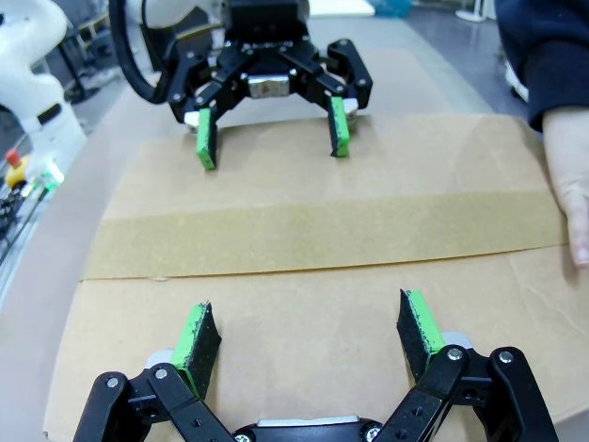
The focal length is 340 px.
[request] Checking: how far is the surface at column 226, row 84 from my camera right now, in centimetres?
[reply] Close to 23.3 cm.
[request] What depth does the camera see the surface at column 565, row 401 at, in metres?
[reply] Around 0.106 m.
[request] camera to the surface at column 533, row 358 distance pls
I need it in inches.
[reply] I'd say 4.7 in.
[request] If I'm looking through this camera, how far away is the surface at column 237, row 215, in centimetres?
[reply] Depth: 20.5 cm.
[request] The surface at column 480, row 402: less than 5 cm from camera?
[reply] No
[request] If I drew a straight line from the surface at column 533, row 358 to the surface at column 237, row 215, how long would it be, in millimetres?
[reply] I get 178 mm.
